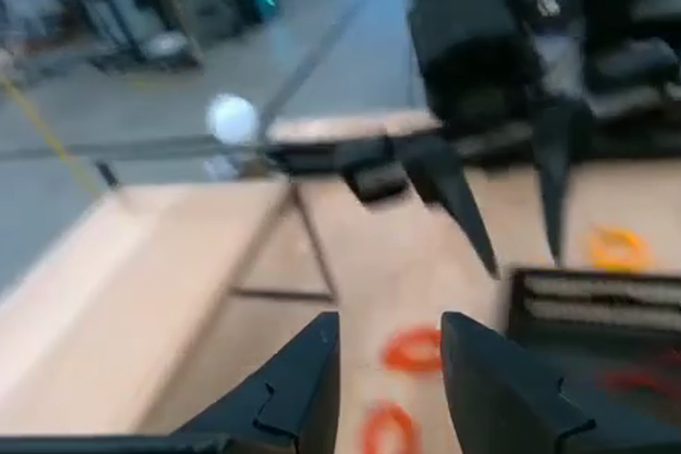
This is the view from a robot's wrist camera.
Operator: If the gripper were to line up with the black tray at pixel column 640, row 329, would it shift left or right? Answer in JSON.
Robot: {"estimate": "right"}
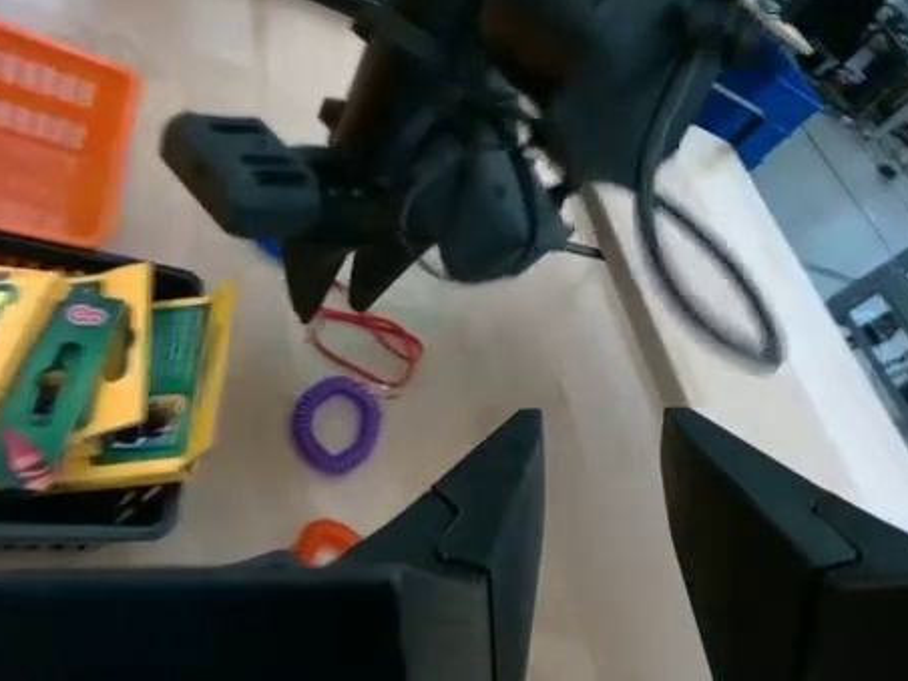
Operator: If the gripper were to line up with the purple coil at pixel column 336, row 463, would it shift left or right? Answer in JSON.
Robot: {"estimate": "left"}
